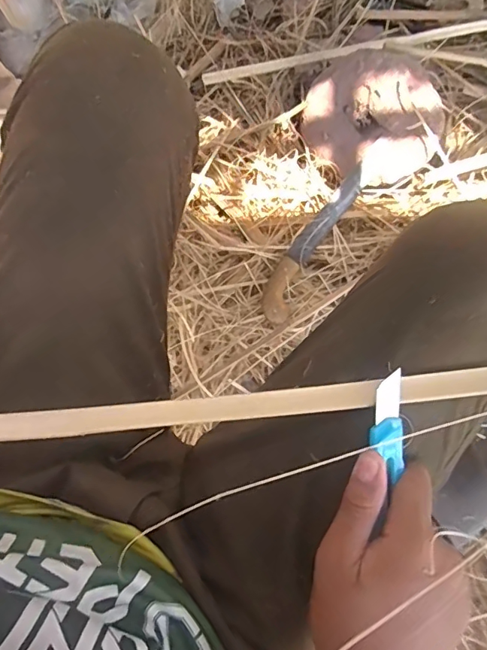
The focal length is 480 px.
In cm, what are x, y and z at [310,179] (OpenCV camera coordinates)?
(10.3, -22.6, 74.5)

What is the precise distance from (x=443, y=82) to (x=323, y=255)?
37.5 cm

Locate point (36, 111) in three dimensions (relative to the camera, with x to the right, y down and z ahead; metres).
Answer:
(-0.132, -0.136, 0.306)

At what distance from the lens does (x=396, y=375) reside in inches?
11.40

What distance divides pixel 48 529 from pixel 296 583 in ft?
0.528

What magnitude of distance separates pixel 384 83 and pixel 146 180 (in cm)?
54.7

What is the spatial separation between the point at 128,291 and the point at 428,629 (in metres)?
0.272

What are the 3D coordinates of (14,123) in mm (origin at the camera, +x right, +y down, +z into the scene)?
(-154, -136, 322)

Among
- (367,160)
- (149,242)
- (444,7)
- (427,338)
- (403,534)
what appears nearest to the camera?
(403,534)

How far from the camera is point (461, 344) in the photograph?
0.969 ft

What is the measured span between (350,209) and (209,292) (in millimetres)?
250

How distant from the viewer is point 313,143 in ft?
2.411

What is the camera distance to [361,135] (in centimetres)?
73.0

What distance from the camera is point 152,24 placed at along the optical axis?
0.841 metres

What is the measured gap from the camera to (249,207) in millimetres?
758

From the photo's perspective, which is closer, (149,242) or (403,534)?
(403,534)

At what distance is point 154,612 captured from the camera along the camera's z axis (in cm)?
28.4

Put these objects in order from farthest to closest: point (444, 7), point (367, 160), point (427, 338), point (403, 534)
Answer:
point (444, 7), point (367, 160), point (427, 338), point (403, 534)

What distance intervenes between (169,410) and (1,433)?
0.101 m

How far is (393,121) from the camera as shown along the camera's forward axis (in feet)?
2.351

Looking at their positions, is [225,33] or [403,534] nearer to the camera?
[403,534]

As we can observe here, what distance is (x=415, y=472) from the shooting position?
29.6 cm

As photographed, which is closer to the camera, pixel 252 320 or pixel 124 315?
pixel 124 315
